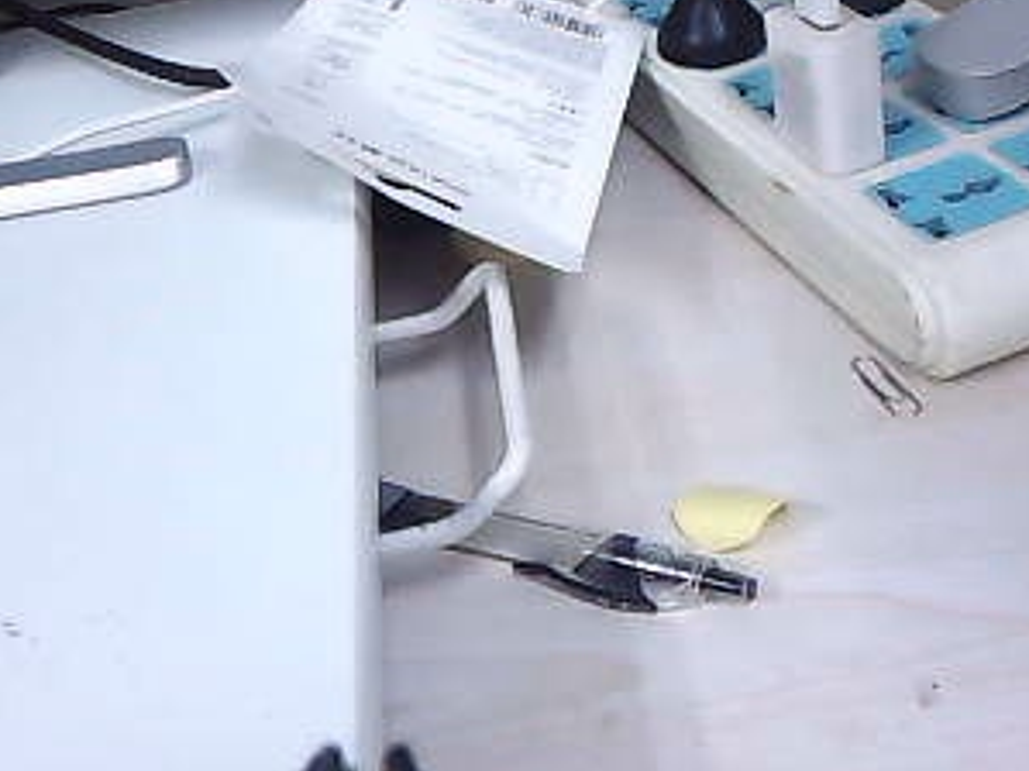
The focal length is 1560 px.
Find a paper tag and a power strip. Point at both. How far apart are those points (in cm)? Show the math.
Paper tag: pixel (459, 91), depth ~ 46.3 cm
Power strip: pixel (1010, 235), depth ~ 39.7 cm
Gap across the image ~ 14.7 cm
Depth gap = 46.3 - 39.7 = 6.6 cm
Distance = sqrt(gap across the image**2 + depth gap**2) = sqrt(14.7**2 + 6.6**2) = 16.1 cm
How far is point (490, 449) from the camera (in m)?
0.41
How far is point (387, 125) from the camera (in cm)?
42.9
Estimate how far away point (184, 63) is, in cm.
51.9
